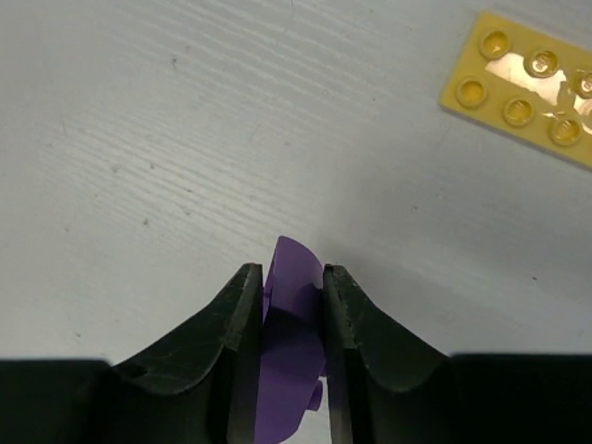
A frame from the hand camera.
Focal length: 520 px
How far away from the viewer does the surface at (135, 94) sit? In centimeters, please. 19.9 cm
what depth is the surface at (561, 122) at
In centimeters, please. 16.0 cm
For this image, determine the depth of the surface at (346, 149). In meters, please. 0.189 m
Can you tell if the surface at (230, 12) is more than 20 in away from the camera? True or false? False
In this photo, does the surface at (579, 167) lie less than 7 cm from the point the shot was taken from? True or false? False
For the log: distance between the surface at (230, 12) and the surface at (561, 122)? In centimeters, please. 11.7 cm
